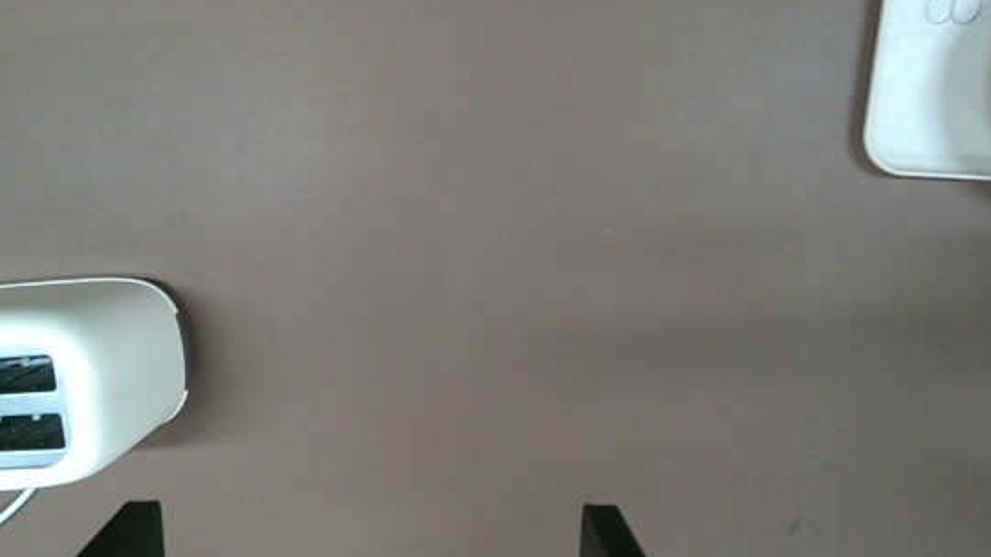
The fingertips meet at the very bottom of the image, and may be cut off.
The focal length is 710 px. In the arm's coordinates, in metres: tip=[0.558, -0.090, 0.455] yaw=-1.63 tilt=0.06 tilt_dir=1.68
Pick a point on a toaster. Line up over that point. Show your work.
Toaster: at (10, 398)
Going straight down, the gripper lands at: (436, 298)
Gap right in the image ≈ -0.299 m
Gap up in the image ≈ -0.049 m
Image right, in the arm's axes = (cos(yaw), sin(yaw)) = (cos(-1.63), sin(-1.63)) = (-0.059, -0.998)
Image up, in the arm's axes = (-sin(yaw), cos(yaw)) = (0.998, -0.059)
Move = gap right × image right + gap up × image up = -0.299 × (-0.059, -0.998) + (-0.049) × (0.998, -0.059) = (-0.031, 0.301) m
Target = tip + move = (0.558, -0.090) + (-0.031, 0.301) = (0.527, 0.211) m
Length of the move = √((-0.031)² + 0.301²) = 0.303 m
Lined up to begin with (within 0.02 m)? 0.303 ≥ 0.02, so no
